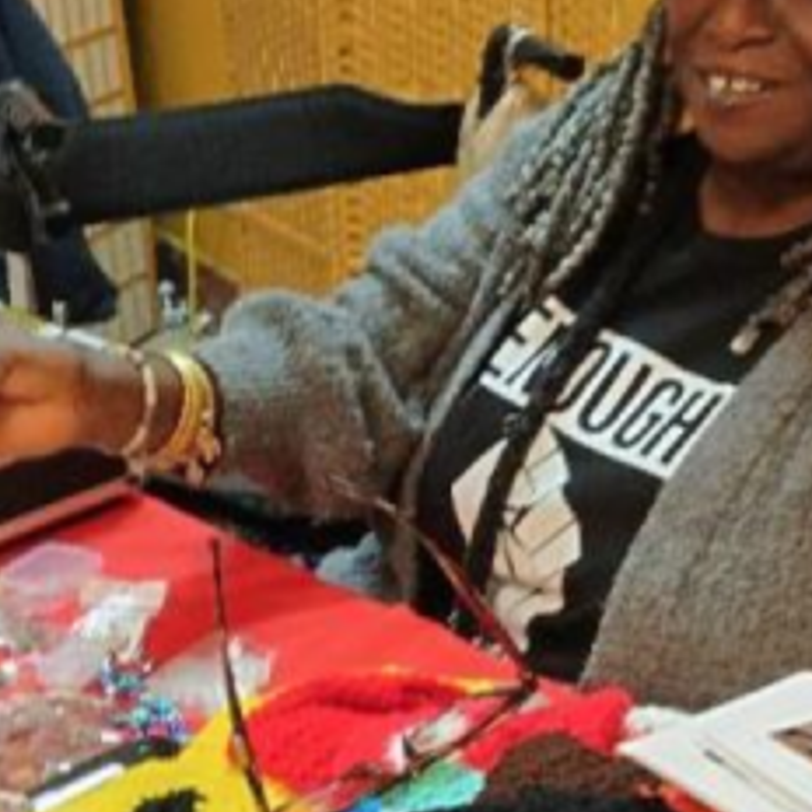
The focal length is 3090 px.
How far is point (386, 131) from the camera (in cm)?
241.0
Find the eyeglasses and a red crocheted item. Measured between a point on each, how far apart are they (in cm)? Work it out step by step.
Eyeglasses: pixel (411, 740), depth ≈ 159.8 cm
Red crocheted item: pixel (397, 708), depth ≈ 163.7 cm
Difference across the image ≈ 1.4 cm
Depth difference = 163.7 - 159.8 = 3.9 cm
Total distance = √(difference across the image² + depth difference²) = √(1.4² + 3.9²) = 4.1 cm
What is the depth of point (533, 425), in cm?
195.9
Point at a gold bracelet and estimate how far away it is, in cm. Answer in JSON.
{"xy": [194, 425], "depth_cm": 196.6}
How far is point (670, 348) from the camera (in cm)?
194.4
